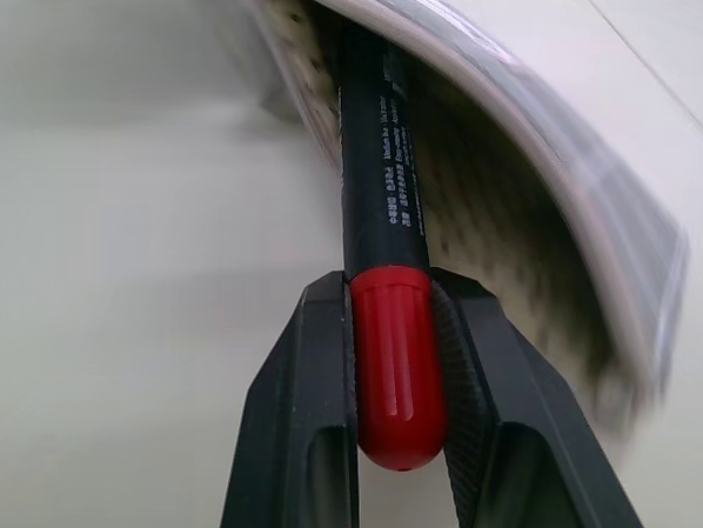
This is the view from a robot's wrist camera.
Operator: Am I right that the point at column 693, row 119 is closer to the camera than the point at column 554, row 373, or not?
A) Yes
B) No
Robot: B
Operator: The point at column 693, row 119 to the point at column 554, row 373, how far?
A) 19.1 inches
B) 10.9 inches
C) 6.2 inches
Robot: B
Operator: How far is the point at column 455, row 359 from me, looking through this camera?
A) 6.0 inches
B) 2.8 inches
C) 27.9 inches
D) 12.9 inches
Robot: B
